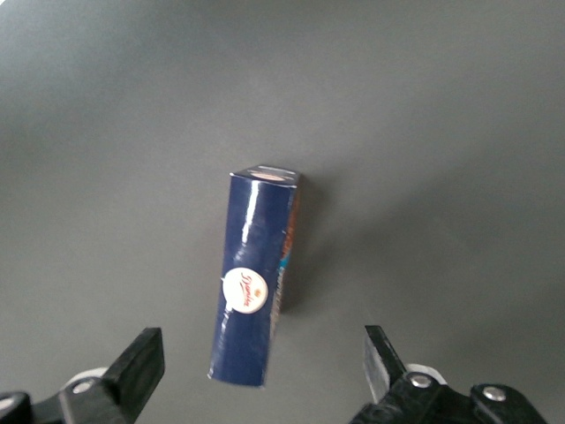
Q1. What's the camera's distance to the box seen at x=255, y=274?
Options: 25.8 inches | 15.0 inches | 8.8 inches | 5.1 inches
A1. 8.8 inches

Q2. Would the tool's pointing direction hit within 0.8 inches of the box seen at x=255, y=274?
Options: Yes | No
A2. Yes

